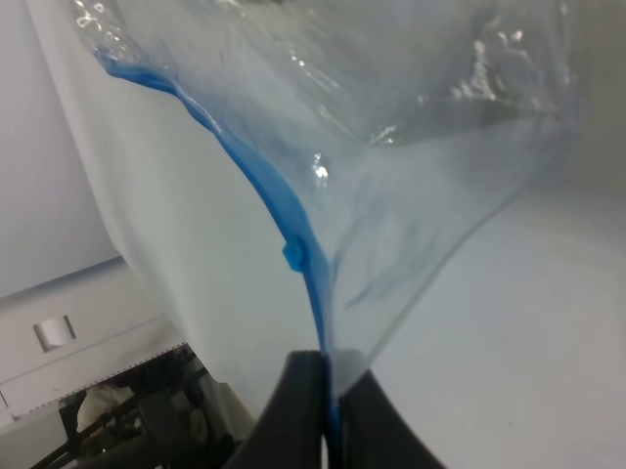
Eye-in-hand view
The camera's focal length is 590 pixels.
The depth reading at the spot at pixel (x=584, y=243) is 11.2 centimeters.
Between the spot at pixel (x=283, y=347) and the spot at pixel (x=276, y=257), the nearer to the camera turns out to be the spot at pixel (x=276, y=257).
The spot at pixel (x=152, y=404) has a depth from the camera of 53.7 centimeters.
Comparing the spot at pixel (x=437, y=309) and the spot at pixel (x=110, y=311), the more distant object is the spot at pixel (x=110, y=311).
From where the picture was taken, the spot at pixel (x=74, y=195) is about 76.7 centimeters away.
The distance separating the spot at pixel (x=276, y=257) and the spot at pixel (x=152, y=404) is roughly 33.9 centimeters.
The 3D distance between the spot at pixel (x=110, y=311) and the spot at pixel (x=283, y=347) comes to 102.8 centimeters.
